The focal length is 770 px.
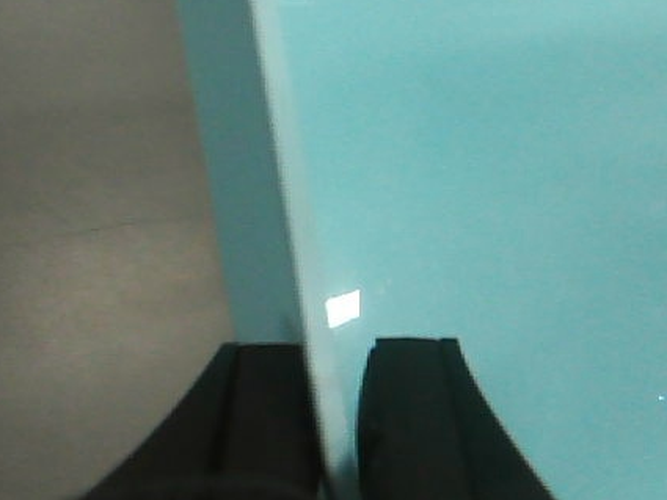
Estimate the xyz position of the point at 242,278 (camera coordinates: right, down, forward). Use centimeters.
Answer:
(-2.2, 0.7, 19.2)

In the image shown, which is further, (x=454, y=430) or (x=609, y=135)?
(x=609, y=135)

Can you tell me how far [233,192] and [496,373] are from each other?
85mm

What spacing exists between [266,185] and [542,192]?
4.71 inches

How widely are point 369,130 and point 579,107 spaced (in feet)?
0.230

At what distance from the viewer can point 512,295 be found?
216 millimetres

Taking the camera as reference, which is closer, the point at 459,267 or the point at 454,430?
the point at 454,430

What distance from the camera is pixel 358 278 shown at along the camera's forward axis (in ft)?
0.652

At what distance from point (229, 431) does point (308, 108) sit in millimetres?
130

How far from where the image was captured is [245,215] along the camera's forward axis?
0.166m

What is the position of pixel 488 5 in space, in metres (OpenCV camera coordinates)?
(0.046, -0.072, 0.224)

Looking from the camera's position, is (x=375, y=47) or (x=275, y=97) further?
(x=375, y=47)

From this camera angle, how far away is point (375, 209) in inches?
8.09

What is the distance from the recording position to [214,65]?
0.171 m

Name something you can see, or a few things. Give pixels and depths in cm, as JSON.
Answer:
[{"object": "pale sky-blue bin", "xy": [531, 141], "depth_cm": 22.5}]

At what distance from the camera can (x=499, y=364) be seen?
210 mm

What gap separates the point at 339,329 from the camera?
201mm

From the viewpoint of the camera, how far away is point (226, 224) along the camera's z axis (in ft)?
0.682
